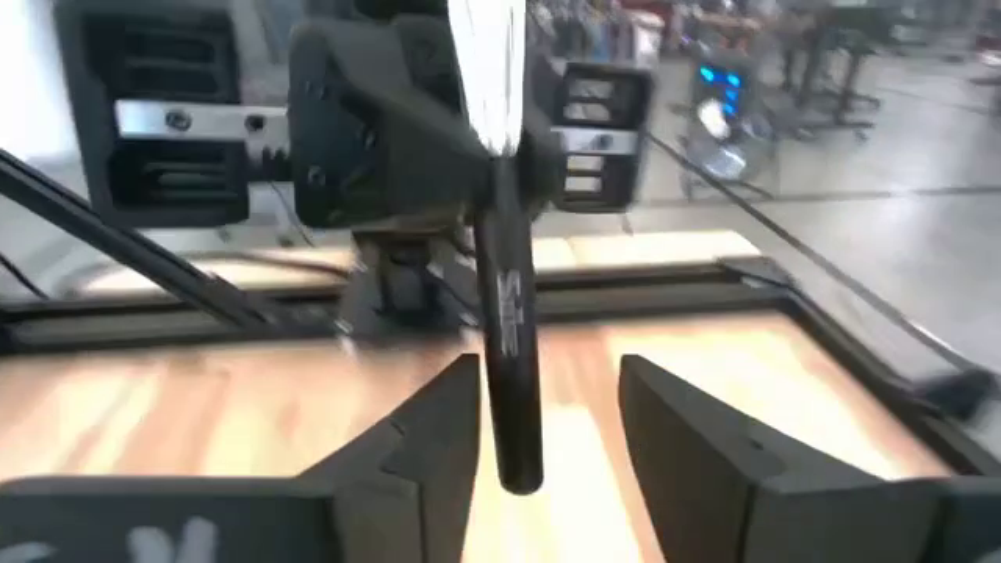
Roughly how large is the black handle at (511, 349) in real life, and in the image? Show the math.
Real span ≈ 7.3 cm
Opposite edges: (497, 160), (522, 492)
Span in pixels = √((522 − 497)² + (492 − 160)²) = 333 px
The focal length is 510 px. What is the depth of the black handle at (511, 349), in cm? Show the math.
Distance = focal length × real span / span in pixels = 510 × 7.3 / 333 = 11.2 cm
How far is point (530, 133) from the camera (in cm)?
10.0
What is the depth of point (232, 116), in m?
0.152
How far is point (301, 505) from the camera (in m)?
0.035
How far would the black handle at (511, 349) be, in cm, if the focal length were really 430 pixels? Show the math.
Distance = focal length × real span / span in pixels = 430 × 7.3 / 333 = 9.4 cm
